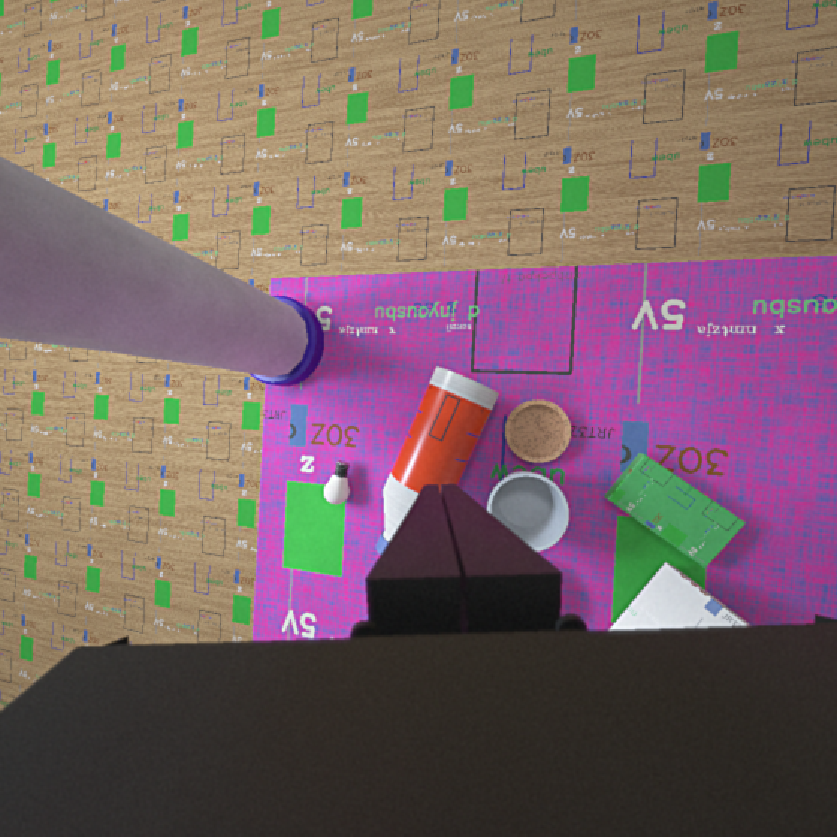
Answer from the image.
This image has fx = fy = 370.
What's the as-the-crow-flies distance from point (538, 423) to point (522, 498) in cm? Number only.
7
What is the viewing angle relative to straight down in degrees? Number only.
14
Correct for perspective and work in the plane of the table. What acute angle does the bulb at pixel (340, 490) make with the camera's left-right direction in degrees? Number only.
77
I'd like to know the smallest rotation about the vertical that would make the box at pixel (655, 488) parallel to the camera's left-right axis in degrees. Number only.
36
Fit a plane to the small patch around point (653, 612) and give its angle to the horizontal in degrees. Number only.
43
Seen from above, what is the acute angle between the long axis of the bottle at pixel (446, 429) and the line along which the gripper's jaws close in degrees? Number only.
64
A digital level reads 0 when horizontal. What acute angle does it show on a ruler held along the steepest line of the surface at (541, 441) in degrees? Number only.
0
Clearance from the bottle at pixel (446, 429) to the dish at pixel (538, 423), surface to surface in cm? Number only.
2
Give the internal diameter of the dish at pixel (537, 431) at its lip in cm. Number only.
5
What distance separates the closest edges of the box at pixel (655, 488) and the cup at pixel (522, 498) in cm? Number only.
4
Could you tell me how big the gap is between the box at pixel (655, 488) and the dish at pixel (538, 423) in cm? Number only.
5
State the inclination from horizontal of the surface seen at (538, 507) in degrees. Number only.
0
